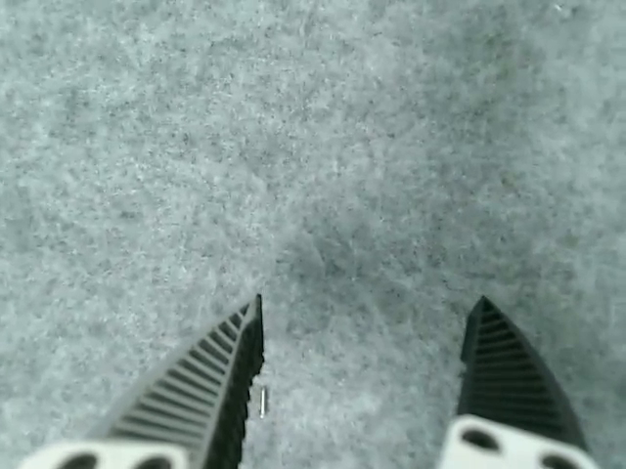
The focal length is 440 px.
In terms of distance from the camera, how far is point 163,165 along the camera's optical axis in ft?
0.52

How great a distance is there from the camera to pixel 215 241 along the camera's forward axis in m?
0.16

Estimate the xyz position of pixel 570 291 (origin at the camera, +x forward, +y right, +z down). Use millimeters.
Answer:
(158, 92, 20)

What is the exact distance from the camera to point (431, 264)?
15.8 cm

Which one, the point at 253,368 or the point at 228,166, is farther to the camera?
the point at 228,166

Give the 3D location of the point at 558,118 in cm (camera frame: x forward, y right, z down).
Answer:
(15.9, 8.9, -4.2)

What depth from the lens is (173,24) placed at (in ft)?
0.52

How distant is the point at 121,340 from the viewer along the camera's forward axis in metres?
0.16

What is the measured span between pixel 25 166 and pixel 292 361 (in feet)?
0.39

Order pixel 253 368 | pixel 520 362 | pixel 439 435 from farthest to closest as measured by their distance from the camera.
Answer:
pixel 439 435
pixel 253 368
pixel 520 362

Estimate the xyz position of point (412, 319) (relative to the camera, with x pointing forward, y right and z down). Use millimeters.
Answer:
(158, 36, 30)

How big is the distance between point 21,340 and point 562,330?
19.3 cm

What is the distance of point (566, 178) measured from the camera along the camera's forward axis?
15.8 cm

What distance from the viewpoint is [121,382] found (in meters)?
0.16

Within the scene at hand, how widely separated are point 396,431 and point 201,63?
0.15 meters

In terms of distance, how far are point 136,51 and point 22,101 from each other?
4.5 cm

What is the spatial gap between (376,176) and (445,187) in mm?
25

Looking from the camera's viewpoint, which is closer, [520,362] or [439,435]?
[520,362]

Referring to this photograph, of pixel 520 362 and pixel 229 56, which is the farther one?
pixel 229 56

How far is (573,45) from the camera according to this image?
0.522 ft

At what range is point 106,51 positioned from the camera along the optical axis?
0.524ft

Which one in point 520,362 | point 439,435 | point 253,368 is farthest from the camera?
point 439,435

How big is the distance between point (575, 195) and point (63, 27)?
0.19 m
